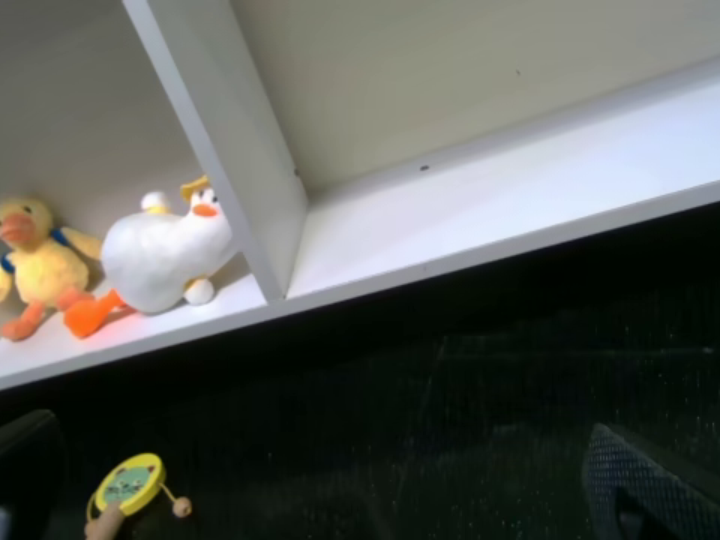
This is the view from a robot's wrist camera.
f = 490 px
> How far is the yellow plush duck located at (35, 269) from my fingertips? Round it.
43 cm.
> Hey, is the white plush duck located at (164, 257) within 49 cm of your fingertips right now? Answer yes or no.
Yes.
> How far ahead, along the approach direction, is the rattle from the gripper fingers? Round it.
16 cm.
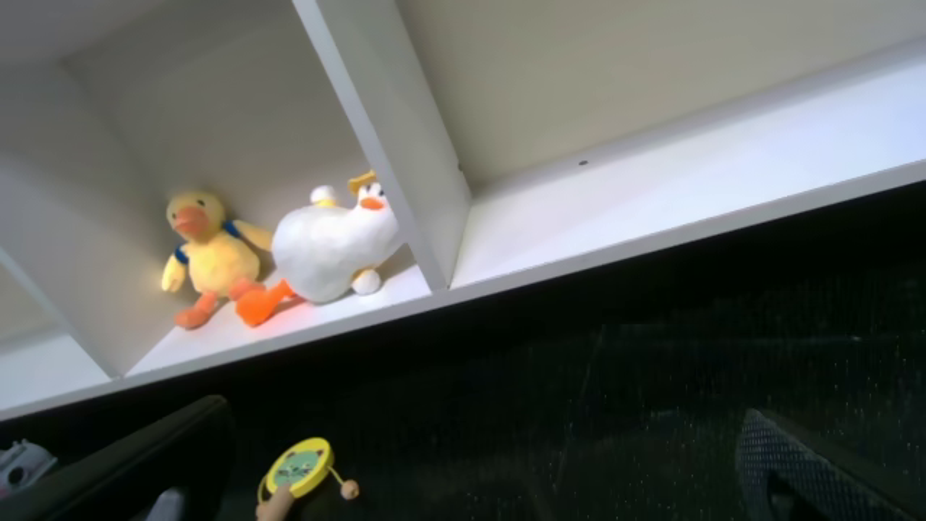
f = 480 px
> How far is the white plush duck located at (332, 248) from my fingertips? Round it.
27 cm.
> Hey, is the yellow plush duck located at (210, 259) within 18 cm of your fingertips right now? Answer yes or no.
No.
